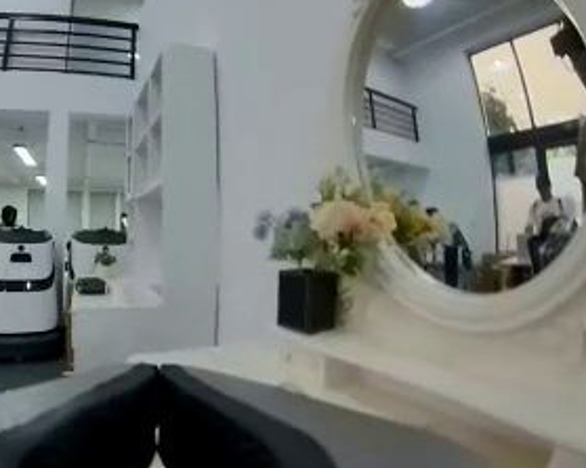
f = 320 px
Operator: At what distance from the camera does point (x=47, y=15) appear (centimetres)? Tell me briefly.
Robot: Point (x=47, y=15) appears at a camera distance of 240.4 cm.
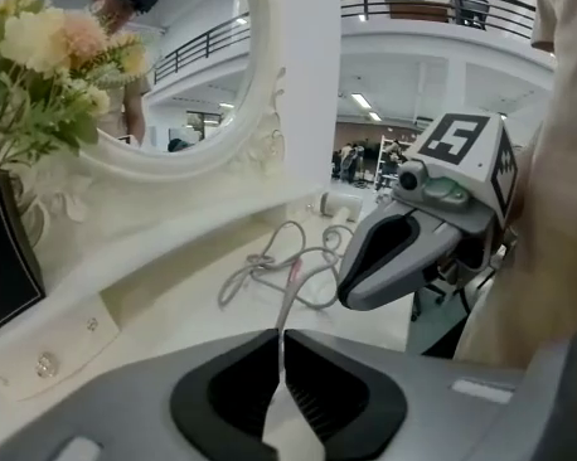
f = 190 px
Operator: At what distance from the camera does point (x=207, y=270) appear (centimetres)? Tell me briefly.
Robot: Point (x=207, y=270) appears at a camera distance of 30.2 cm.
